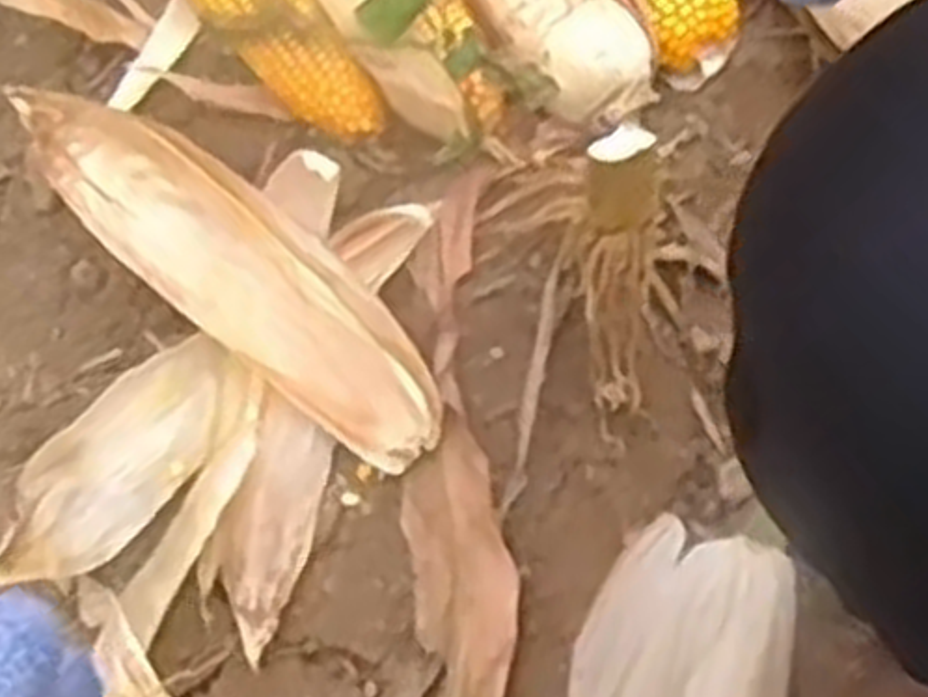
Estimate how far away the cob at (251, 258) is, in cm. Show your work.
Opposite edges: (8, 87), (439, 438)
Real size ≈ 24.6 cm
Apparent size = sqrt((439 - 8)^2 + (438 - 87)^2) = 556 px
Focal length ≈ 1490 px
Depth = focal length * real size / apparent size = 1490 * 24.6 / 556 = 65.9 cm
